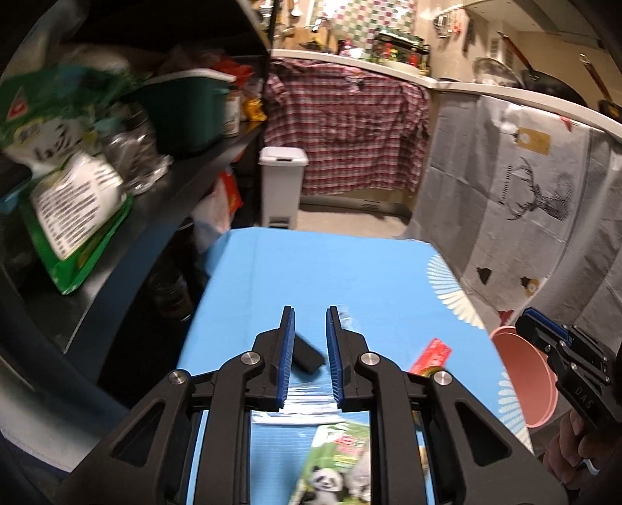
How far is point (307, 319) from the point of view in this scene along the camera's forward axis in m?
0.32

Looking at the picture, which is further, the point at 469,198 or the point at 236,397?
the point at 469,198

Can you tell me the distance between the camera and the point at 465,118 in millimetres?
695

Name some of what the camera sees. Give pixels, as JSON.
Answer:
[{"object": "green wrapper", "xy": [334, 462]}]

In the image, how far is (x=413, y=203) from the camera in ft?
3.92

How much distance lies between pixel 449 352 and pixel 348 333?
26.1 centimetres

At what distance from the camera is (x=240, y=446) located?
4.2 cm

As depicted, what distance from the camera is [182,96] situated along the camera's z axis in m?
0.30

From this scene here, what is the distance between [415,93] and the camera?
893 mm

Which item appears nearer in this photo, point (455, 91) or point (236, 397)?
point (236, 397)

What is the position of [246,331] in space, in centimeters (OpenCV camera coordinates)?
(-8.5, 10.2, 29.1)

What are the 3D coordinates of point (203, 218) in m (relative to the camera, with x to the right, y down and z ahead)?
(-0.244, -0.077, 0.500)

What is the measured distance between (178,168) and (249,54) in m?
0.87

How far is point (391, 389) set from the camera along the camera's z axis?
0.198ft

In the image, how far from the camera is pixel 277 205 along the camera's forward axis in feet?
3.35

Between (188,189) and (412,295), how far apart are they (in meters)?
0.39

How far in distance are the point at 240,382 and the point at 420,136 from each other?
1.26 metres
